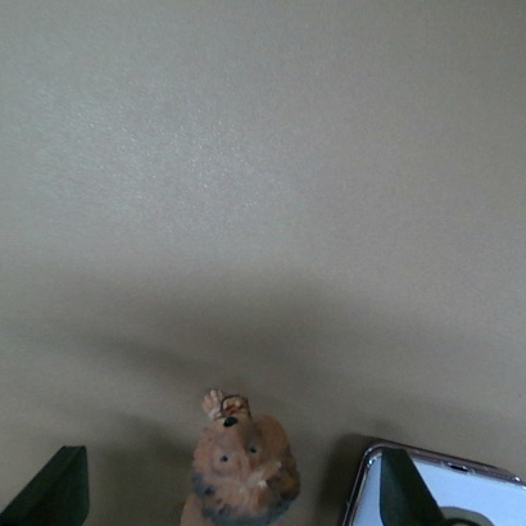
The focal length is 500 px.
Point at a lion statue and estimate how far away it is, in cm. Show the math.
Pixel: (237, 488)
Edges: (191, 480), (295, 499)
Size in pixels = sqrt((295 - 191)**2 + (499 - 480)**2) = 106 px
Physical size ~ 3.0 cm
Distance from the camera = focal length * physical size / size in pixels = 500 * 3.0 / 106 = 14.2 cm
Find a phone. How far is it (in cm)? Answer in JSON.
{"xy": [468, 503], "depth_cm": 20.6}
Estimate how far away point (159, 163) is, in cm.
19.7
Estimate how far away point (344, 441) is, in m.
0.211
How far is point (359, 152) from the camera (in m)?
0.205
